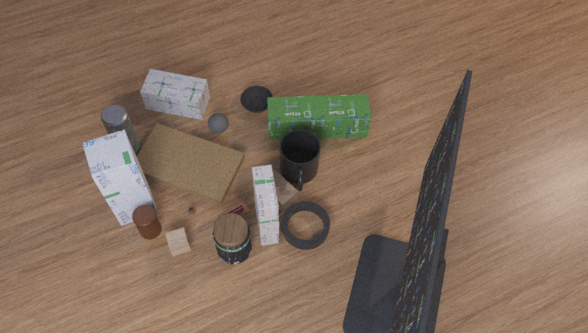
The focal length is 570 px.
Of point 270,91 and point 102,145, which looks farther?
point 270,91

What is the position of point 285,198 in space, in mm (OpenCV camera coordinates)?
(-18, 65, 1183)

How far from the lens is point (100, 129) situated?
1302mm

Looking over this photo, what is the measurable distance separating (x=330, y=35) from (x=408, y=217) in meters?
0.53

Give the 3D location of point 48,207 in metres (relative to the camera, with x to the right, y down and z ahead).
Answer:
(-0.517, 0.085, 1.204)

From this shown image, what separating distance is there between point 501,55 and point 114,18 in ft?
3.24

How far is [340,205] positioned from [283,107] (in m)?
0.25

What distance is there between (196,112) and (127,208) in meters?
0.28

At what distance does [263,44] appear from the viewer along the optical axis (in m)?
1.44

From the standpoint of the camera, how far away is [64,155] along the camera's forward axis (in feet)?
4.15

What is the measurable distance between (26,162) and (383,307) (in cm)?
82.2

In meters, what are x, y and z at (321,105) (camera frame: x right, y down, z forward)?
(0.060, -0.133, 1.257)

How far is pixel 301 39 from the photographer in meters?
1.45

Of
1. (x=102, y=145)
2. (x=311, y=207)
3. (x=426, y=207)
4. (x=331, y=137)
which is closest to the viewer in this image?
(x=426, y=207)

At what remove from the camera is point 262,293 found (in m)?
1.12

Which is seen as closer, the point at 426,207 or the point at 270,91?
the point at 426,207

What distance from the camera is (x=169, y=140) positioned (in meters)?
1.26

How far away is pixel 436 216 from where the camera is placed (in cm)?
81.1

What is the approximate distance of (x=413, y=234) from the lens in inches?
41.03

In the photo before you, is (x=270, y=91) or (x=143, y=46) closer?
(x=270, y=91)

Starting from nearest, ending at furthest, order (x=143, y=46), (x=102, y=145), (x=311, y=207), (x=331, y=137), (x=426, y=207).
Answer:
(x=426, y=207) → (x=102, y=145) → (x=311, y=207) → (x=331, y=137) → (x=143, y=46)

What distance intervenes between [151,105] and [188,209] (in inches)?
10.88

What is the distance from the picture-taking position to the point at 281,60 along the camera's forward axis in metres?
1.41
